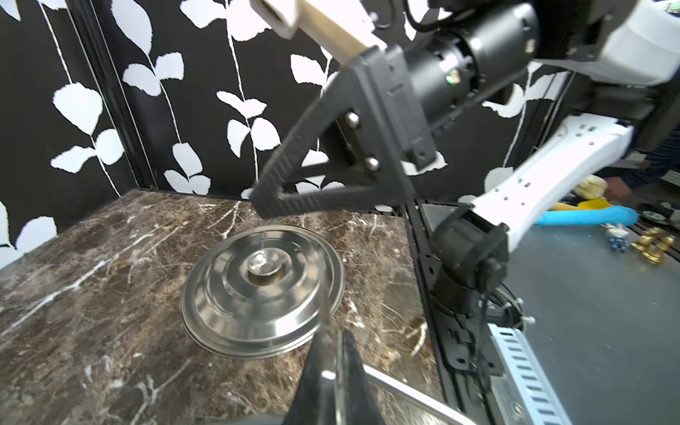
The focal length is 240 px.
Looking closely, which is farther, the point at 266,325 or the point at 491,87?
the point at 266,325

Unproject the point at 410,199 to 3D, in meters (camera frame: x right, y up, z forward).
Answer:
(0.037, 0.003, 0.115)

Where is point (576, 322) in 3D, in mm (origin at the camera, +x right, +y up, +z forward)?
(368, -166, 361)

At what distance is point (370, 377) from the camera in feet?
0.90

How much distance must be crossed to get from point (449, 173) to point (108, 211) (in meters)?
0.82

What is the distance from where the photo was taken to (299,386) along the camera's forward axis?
0.07 meters

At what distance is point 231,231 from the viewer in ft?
1.67

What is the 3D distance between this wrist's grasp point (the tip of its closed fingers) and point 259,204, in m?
0.07

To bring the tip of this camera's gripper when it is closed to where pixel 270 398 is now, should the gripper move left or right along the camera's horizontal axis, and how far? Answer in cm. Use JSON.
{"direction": "left", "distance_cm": 7.2}

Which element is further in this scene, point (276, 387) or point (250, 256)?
point (250, 256)

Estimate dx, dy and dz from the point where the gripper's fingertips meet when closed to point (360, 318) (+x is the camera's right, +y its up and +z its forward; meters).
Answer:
(0.039, -0.107, 0.259)

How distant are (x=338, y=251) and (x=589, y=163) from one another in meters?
0.37

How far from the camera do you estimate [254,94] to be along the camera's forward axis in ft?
1.84

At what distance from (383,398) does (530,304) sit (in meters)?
0.29

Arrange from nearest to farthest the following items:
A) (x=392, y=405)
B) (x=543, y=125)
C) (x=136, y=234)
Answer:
(x=392, y=405), (x=136, y=234), (x=543, y=125)

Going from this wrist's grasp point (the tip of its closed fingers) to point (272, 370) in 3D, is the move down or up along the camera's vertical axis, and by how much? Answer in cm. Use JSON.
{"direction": "down", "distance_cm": 14.0}

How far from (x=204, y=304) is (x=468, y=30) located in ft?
1.38

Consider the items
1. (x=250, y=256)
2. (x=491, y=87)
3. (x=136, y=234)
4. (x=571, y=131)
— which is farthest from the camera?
(x=136, y=234)

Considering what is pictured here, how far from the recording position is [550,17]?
0.448ft

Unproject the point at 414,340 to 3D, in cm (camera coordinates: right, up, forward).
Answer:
(11.2, -17.5, 33.1)

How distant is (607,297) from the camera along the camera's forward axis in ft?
1.32

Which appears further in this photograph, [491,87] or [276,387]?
[276,387]

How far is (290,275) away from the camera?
15.55 inches

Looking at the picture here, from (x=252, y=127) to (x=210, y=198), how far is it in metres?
0.20

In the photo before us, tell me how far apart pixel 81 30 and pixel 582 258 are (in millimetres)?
1138

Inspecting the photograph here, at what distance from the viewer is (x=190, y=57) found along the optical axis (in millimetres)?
539

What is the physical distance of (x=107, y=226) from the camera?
1.658 ft
